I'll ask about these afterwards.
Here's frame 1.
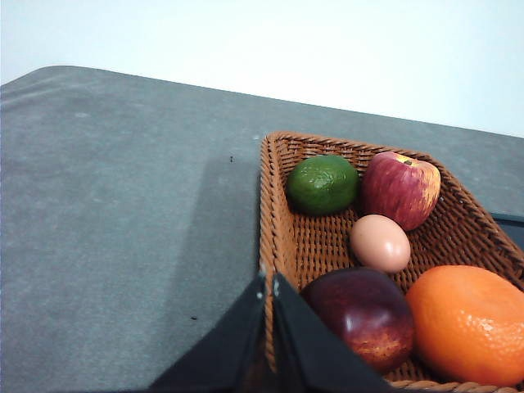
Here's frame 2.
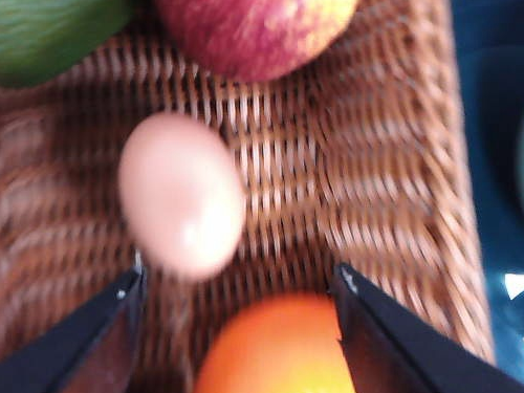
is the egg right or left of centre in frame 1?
Right

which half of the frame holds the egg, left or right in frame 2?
Left

